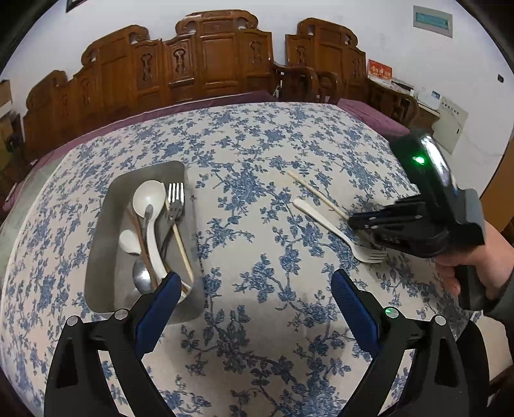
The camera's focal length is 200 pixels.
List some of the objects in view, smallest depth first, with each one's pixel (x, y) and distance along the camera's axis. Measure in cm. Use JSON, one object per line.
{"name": "gray metal tray", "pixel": [109, 287], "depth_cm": 17.4}
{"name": "silver metal spoon", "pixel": [141, 278], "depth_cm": 18.6}
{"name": "white ladle", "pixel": [128, 242], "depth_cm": 21.1}
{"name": "silver metal spoon", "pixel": [148, 212], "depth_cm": 24.8}
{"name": "wooden chopstick", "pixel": [133, 219], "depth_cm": 25.0}
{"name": "white ladle", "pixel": [153, 192], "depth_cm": 25.9}
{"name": "silver metal fork", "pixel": [175, 195], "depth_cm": 26.7}

